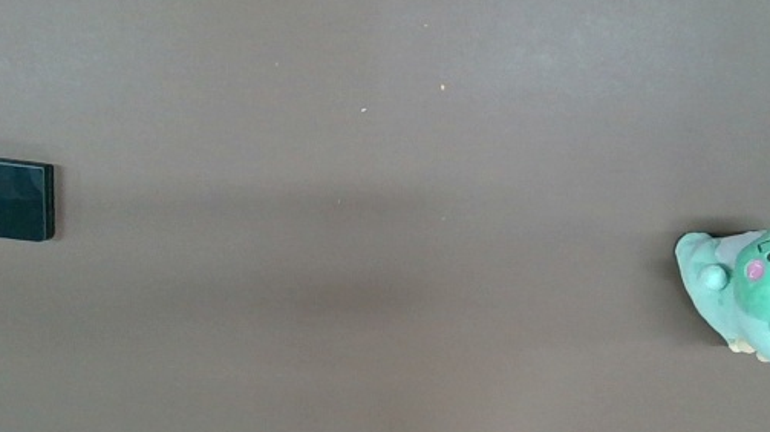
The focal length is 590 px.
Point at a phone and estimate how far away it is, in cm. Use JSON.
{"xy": [17, 199], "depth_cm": 61.7}
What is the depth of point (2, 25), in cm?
59.5
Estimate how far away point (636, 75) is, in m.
0.58
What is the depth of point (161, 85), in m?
0.60
